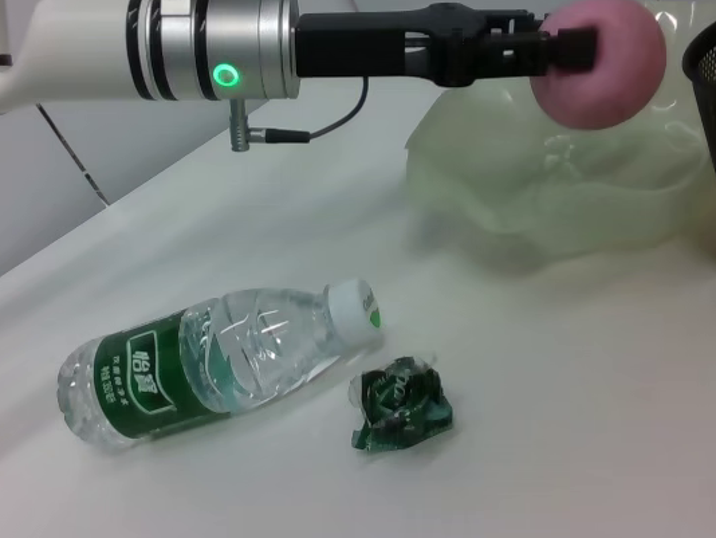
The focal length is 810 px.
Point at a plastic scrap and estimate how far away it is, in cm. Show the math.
Position in the image: (405, 395)
Edge pixels: (362, 418), (443, 387)
Apparent size = √((443 − 362)² + (418 − 387)²) = 87 px
Real size ≈ 3.8 cm
Distance = focal length × real size ÷ apparent size = 810 × 3.8 ÷ 87 = 35.4 cm
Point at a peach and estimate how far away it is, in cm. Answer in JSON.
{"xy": [608, 66], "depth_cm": 37.2}
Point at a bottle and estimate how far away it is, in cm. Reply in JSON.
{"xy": [220, 354], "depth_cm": 41.1}
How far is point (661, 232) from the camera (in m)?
0.393
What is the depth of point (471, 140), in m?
0.506
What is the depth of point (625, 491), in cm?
29.3
